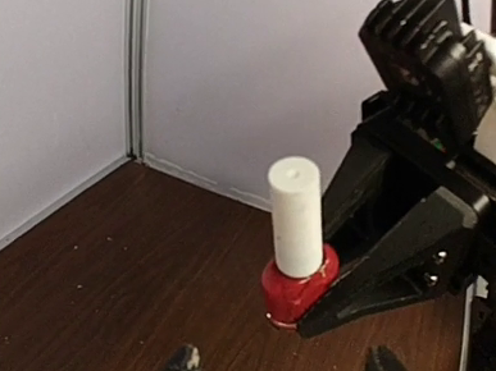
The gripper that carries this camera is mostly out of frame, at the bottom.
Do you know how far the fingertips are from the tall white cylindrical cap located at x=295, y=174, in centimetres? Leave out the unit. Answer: 5.4
